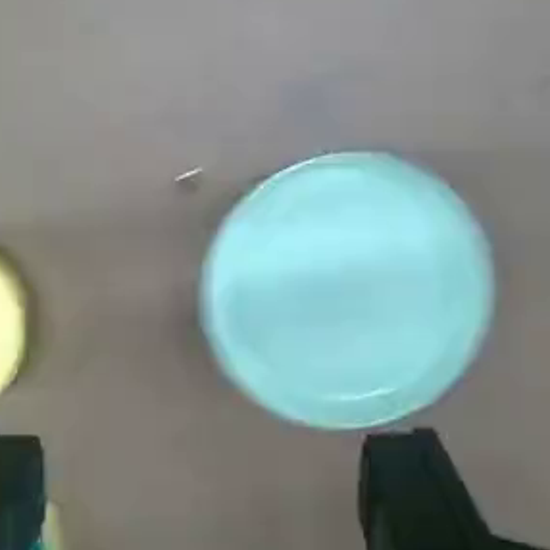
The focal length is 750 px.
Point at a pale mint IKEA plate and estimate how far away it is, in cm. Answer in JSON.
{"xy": [349, 289], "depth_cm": 49.8}
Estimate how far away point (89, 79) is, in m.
0.48
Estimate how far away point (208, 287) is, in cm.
48.4
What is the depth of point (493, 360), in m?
0.51
